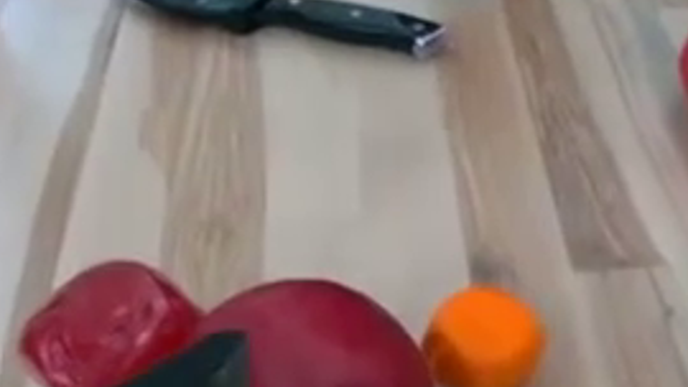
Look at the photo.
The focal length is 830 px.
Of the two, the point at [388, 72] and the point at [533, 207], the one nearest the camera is the point at [533, 207].
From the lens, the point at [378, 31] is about 0.453 m away.
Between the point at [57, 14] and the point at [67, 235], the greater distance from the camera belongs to the point at [57, 14].
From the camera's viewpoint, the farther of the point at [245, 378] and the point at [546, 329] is the point at [546, 329].
